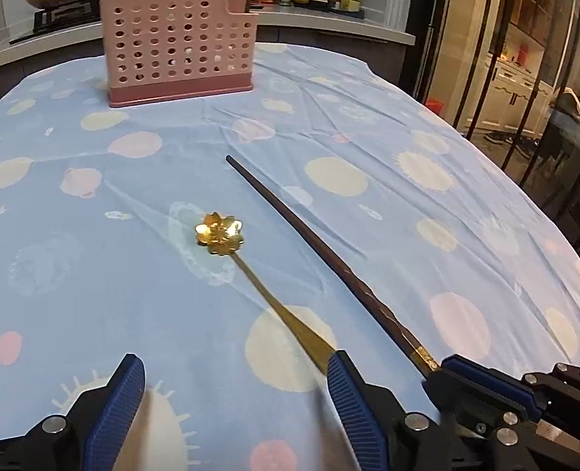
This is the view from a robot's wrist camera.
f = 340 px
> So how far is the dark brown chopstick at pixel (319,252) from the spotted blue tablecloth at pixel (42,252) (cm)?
17.2 centimeters
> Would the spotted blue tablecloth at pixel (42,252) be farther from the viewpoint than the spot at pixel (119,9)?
No
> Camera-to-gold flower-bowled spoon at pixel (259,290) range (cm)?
17.4 centimeters
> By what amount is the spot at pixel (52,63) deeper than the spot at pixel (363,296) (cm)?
43.6 centimeters
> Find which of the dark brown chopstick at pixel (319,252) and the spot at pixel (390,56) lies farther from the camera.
The spot at pixel (390,56)
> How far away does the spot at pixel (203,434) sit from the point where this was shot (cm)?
11.4 centimeters
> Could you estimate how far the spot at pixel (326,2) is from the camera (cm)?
108.7 centimeters
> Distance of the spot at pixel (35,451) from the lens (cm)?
4.8 centimeters
